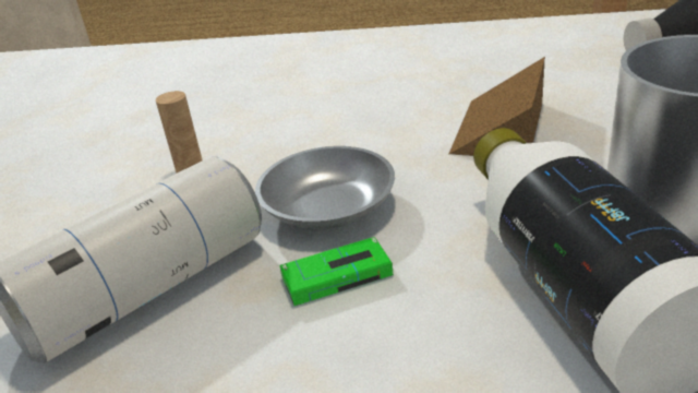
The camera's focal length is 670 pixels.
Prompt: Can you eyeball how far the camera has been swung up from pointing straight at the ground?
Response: 57 deg.

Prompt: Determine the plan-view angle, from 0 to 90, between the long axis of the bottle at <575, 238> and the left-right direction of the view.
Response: 75 deg.

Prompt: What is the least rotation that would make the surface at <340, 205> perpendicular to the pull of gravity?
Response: 0 deg.

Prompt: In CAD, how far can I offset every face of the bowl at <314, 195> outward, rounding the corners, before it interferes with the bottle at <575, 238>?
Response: 5 cm.

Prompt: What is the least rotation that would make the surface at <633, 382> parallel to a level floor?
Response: 90 deg.

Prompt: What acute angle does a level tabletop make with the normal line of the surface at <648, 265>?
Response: 73 deg.

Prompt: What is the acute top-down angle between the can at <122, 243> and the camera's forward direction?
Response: 50 deg.

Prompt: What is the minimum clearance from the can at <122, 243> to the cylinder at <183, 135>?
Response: 5 cm.

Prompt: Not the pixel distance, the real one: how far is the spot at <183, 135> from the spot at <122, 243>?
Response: 13 cm.

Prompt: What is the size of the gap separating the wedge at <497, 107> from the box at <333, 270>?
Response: 11 cm.

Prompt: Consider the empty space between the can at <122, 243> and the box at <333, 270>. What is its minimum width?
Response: 3 cm.

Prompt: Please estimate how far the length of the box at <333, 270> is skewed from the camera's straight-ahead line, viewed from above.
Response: 75 deg.

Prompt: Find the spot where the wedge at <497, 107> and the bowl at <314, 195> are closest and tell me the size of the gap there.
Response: 6 cm.

